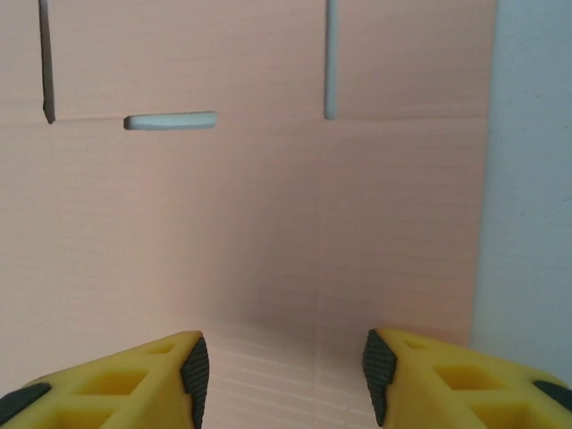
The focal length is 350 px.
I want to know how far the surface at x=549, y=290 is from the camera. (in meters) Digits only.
0.077
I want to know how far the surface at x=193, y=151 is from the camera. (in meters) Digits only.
0.107
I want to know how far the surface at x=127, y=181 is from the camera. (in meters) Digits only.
0.117
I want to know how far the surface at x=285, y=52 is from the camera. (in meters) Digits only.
0.094
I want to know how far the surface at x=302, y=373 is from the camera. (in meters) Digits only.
0.100
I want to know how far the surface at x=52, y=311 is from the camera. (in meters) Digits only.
0.137
